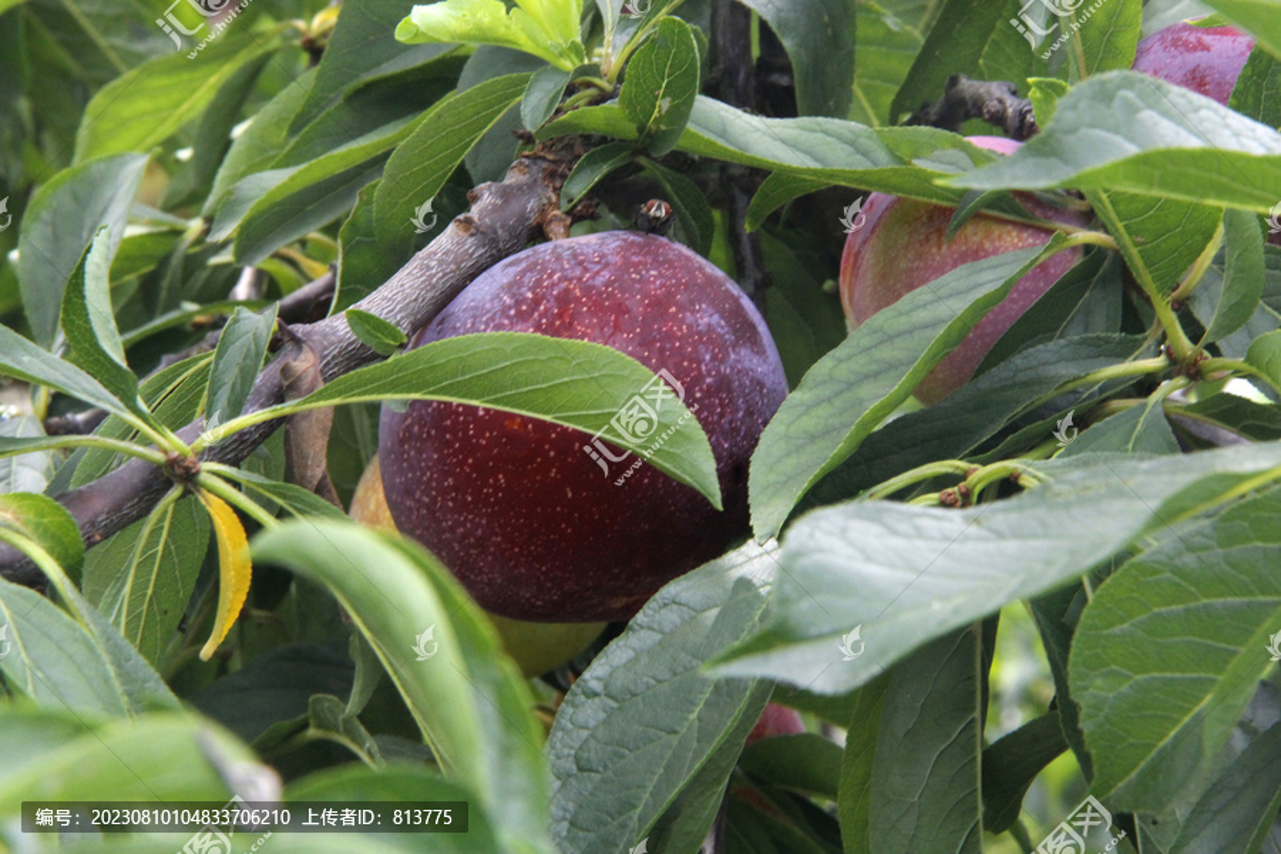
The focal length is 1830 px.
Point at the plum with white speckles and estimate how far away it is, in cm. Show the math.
Location: (547, 471)
Opposite edges: (467, 588), (715, 266)
Size in the image = √((715 − 467)² + (588 − 266)²) = 406 px
True size ≈ 6.3 cm
Distance from the camera = focal length × true size / size in the image = 1830 × 6.3 / 406 = 28.4 cm
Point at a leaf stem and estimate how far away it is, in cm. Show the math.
Location: (1145, 278)
Opposite edges: (1096, 192), (1189, 357)
Size in the image = √((1189 − 1096)² + (357 − 192)²) = 189 px
True size ≈ 3.0 cm
Distance from the camera = focal length × true size / size in the image = 1830 × 3.0 / 189 = 29.0 cm
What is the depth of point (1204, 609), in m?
0.231
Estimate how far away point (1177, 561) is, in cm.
22.9
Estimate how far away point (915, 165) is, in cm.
28.5
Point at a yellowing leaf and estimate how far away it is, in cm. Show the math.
Location: (227, 568)
Opposite edges: (207, 661), (225, 501)
Size in the image = √((225 − 207)² + (661 − 501)²) = 161 px
True size ≈ 2.4 cm
Distance from the camera = focal length × true size / size in the image = 1830 × 2.4 / 161 = 27.3 cm
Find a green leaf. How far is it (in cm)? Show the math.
Location: (527, 392)
Opposite edges: (207, 434), (702, 430)
Size in the image = √((702 − 207)² + (434 − 430)²) = 495 px
True size ≈ 7.0 cm
Distance from the camera = focal length × true size / size in the image = 1830 × 7.0 / 495 = 25.9 cm
